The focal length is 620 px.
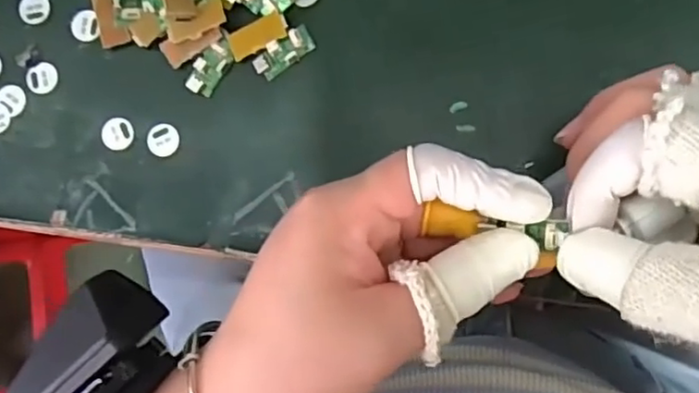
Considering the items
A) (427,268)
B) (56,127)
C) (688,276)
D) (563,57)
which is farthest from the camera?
(56,127)

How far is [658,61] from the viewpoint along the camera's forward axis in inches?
11.80

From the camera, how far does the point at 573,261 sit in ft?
0.67

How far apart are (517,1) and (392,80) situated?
0.246ft

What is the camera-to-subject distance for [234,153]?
325 mm

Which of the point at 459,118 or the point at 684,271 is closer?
the point at 684,271

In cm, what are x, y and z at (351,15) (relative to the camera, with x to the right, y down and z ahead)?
(0.2, -9.1, 31.5)

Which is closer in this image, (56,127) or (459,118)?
(459,118)

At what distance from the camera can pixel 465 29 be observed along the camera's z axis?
1.019 feet

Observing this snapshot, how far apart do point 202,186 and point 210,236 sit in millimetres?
26

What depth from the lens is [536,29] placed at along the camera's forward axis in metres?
0.31

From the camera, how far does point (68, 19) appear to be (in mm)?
349

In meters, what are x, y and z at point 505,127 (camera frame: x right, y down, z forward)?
(0.078, -0.035, 0.305)

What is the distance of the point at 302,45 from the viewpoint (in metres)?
0.32

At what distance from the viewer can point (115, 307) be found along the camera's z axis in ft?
0.73

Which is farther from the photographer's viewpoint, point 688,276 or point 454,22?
point 454,22

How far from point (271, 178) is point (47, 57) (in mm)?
142

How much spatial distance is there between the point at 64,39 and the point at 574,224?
285 millimetres

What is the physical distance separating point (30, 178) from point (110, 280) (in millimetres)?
149

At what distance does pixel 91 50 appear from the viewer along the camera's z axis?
345 mm

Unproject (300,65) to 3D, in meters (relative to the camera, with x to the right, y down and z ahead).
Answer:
(-0.025, -0.067, 0.320)

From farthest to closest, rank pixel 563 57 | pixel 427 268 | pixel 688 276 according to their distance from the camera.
pixel 563 57, pixel 427 268, pixel 688 276

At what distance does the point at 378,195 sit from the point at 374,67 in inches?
5.03
